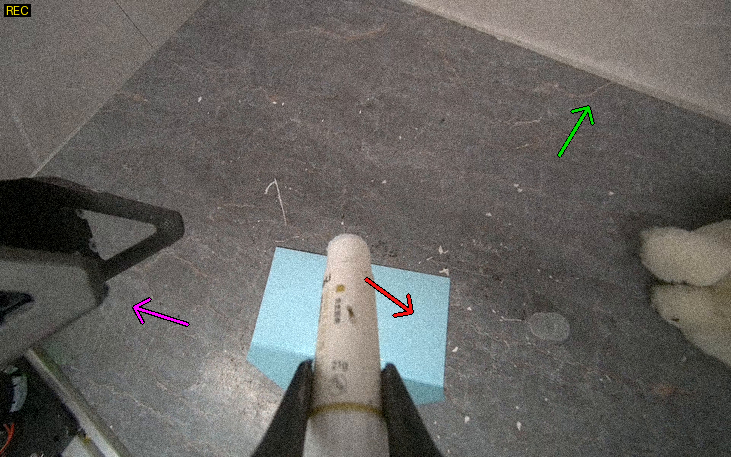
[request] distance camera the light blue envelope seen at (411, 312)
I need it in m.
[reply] 0.297
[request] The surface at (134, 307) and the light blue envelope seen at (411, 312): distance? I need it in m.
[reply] 0.350
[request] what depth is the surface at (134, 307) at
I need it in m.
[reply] 0.330
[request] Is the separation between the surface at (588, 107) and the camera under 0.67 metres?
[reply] Yes
